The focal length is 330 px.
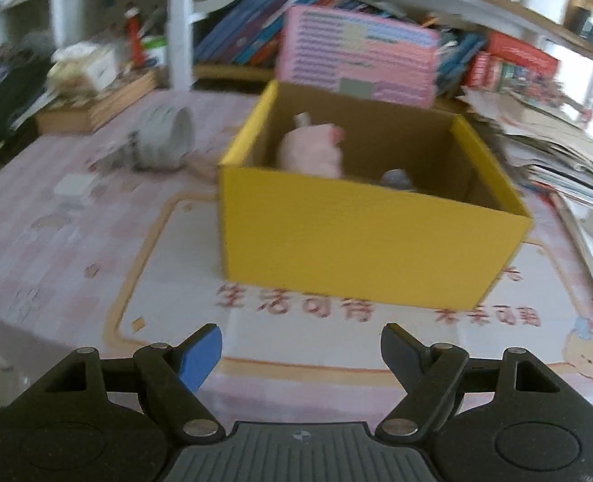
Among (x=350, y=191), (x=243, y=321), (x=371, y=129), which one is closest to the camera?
(x=350, y=191)

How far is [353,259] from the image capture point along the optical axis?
0.233m

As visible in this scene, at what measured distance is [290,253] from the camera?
9.48 inches

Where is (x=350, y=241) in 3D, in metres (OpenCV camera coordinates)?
(0.036, 0.000, 0.223)

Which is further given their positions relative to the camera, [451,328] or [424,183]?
[424,183]

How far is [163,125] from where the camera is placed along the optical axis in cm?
35.0

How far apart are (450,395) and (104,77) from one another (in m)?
0.666

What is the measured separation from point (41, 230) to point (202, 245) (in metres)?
0.199

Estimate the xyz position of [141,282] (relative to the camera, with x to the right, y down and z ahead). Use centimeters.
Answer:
(-13.5, 3.6, 26.9)

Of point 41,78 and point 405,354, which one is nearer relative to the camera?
point 405,354

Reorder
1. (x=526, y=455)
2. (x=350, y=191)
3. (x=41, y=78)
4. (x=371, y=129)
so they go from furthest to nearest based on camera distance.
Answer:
(x=41, y=78) > (x=371, y=129) > (x=350, y=191) > (x=526, y=455)

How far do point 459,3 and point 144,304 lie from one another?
84.4 cm

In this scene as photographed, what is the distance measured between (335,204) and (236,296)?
11.9 centimetres

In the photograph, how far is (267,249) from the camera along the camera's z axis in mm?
242

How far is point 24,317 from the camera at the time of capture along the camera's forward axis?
0.729 ft

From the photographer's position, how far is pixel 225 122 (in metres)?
0.505

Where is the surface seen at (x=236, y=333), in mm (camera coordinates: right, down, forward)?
(-45, 70, 245)

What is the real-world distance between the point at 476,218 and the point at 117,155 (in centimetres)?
43.3

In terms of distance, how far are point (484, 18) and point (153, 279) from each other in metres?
0.847

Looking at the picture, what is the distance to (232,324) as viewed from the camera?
0.251 meters

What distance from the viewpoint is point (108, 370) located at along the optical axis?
0.074 metres

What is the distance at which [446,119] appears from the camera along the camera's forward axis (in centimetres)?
33.6

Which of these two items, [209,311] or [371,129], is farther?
[371,129]
